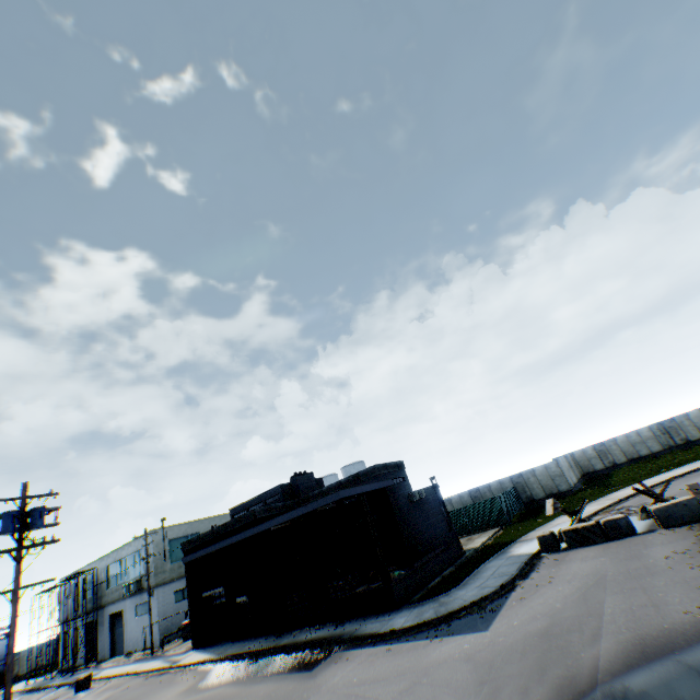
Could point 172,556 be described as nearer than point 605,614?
No

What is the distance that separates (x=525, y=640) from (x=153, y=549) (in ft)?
121

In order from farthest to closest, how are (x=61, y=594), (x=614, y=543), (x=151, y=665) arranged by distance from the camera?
(x=61, y=594) > (x=151, y=665) > (x=614, y=543)

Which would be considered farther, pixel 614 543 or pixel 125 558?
pixel 125 558

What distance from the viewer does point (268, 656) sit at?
17.7 meters

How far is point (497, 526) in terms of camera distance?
31.2 meters

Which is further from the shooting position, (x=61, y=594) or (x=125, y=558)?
(x=61, y=594)

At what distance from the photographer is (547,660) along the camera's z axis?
29.0ft

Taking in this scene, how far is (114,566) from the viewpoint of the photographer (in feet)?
130

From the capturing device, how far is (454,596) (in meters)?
15.9

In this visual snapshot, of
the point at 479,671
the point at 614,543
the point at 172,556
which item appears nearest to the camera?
the point at 479,671

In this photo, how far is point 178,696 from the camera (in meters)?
16.6

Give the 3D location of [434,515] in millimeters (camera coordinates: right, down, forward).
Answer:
(6297, 12309, 26000)

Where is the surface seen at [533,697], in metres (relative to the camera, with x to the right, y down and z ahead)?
(4.01, 7.60, 7.66)

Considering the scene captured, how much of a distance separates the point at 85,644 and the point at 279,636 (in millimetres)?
38099

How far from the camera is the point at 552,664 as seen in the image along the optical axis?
8.58m

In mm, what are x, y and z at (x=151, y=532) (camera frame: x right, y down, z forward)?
(-20295, 18617, 35781)

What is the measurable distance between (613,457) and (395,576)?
3655cm

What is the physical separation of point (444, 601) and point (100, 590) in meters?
44.4

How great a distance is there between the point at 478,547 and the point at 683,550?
1526cm

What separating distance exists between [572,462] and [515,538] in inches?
986

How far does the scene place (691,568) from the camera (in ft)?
35.9

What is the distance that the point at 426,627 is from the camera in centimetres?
1398
